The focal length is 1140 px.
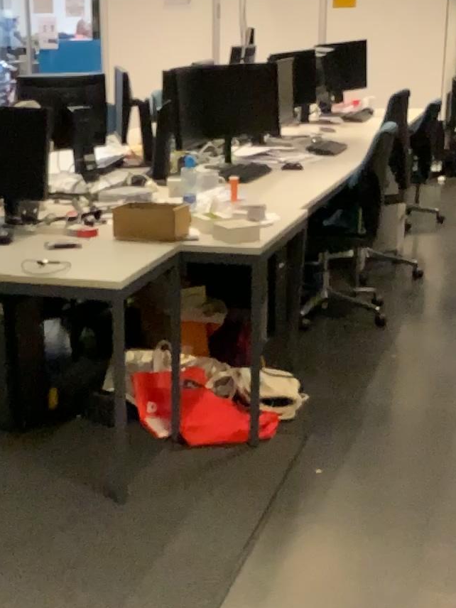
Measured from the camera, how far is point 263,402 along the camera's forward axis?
4178 millimetres

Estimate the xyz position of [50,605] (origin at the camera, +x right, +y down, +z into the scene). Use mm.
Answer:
(-464, 791, 2949)

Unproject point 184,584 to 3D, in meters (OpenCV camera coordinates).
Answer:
(-0.12, 0.76, 3.08)

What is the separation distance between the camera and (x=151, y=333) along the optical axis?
13.5 feet

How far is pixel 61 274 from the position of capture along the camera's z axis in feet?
12.0

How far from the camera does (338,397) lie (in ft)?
15.1

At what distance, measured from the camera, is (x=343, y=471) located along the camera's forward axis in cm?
387

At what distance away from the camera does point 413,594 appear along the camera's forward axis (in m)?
3.03

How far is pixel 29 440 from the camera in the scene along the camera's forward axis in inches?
161

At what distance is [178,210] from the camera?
4.23 metres

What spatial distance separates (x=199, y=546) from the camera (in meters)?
3.31
